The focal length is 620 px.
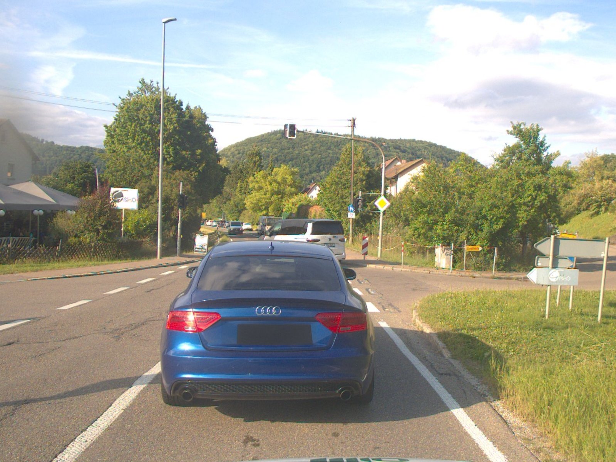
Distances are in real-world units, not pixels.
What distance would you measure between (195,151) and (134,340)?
207ft

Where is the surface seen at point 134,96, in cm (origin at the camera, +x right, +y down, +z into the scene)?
(-2088, -1544, 7566)

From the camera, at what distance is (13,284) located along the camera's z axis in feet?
62.5

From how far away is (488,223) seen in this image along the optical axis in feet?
87.6

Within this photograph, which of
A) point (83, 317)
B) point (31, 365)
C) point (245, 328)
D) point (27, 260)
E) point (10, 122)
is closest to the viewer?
point (245, 328)

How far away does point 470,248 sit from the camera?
27.0 metres

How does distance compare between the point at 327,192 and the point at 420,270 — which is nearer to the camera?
the point at 420,270

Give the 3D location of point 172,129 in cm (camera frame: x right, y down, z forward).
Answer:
(-1469, -1047, 6797)

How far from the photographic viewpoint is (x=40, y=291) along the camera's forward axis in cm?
1645

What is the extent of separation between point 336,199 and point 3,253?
33532mm

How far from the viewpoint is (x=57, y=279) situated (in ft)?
66.6

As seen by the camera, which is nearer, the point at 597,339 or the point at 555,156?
the point at 597,339

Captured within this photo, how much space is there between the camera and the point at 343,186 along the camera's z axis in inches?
2094

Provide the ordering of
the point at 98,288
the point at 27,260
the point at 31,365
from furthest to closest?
the point at 27,260, the point at 98,288, the point at 31,365

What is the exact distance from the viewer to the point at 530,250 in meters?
28.6

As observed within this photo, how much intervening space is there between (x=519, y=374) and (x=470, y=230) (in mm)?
21778

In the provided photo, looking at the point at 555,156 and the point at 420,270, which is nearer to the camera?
the point at 420,270

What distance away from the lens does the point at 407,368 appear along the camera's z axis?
22.8 feet

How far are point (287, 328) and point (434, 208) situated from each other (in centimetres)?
2391

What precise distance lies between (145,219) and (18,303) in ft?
84.7

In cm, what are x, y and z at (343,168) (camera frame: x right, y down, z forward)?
(318, -519, 5449)

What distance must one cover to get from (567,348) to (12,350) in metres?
7.16

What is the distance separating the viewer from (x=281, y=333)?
15.2ft
